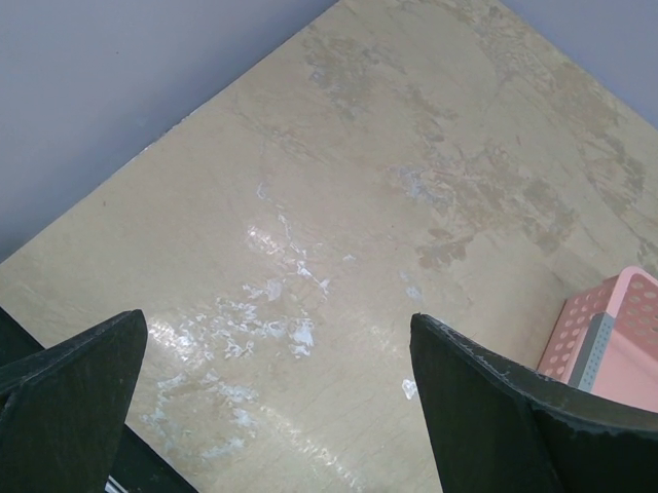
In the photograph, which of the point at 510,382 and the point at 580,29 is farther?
the point at 580,29

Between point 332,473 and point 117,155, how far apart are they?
360 millimetres

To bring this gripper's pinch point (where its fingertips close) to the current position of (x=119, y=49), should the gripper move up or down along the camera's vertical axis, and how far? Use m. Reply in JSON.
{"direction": "up", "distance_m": 0.180}

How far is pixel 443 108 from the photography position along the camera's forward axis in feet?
1.786

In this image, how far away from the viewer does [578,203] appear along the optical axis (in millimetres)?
553

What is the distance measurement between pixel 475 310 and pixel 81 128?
40.8 cm

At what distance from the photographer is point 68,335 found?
34.7cm

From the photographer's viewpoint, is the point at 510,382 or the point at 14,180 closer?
the point at 510,382

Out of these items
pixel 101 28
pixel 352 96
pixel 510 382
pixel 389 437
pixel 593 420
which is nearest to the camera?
pixel 593 420

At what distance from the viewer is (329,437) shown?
1.246 feet

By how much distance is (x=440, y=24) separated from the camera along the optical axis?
594 millimetres

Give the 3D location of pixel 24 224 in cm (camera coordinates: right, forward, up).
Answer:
(-27.7, 38.1, 2.0)

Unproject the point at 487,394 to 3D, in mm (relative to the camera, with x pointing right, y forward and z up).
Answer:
(32, 91, -30)

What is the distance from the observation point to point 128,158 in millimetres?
440

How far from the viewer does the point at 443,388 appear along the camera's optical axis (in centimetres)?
11.6

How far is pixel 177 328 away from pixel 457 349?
0.313 metres

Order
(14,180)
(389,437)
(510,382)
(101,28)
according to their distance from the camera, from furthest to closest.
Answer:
(389,437) → (14,180) → (101,28) → (510,382)

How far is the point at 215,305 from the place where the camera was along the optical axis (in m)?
0.389

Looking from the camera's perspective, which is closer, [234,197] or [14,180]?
[14,180]

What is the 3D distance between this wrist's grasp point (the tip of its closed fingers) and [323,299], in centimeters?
27.4

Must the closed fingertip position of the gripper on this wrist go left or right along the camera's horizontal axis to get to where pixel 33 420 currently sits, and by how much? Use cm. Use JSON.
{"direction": "left", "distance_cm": 3.9}

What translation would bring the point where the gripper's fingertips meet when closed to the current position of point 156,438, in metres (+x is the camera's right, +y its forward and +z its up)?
(-0.120, 0.195, -0.127)

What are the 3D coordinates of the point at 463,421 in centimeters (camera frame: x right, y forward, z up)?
(3.1, 10.4, -4.0)

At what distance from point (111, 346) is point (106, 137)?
1.129 ft

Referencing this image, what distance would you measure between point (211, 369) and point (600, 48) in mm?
644

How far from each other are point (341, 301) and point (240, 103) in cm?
23.4

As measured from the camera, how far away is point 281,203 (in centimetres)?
44.0
